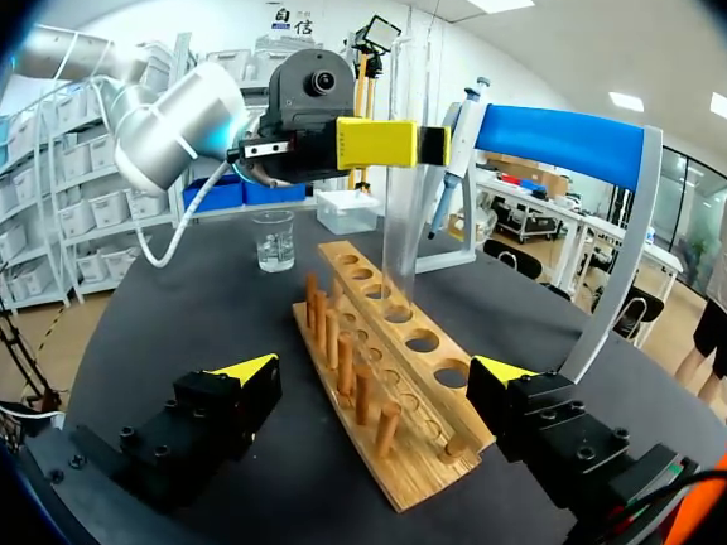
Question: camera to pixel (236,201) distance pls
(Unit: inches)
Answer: 61 inches

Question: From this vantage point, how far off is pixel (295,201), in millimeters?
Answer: 1720 millimeters

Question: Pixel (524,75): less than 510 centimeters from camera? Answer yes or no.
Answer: yes

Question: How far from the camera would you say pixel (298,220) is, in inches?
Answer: 25 inches

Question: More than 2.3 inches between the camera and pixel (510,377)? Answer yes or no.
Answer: yes

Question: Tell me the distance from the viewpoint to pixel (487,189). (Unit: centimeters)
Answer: 186 centimeters

